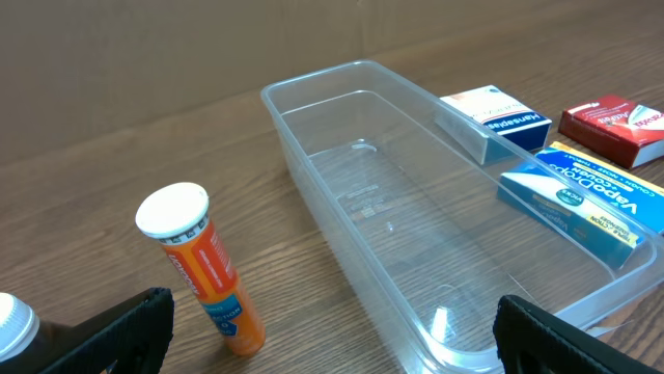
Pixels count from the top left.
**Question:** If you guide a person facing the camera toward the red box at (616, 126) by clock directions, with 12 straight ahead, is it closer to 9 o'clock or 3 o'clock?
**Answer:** 9 o'clock

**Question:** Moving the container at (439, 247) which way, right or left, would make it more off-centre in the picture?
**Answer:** right

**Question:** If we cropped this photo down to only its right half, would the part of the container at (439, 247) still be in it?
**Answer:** yes

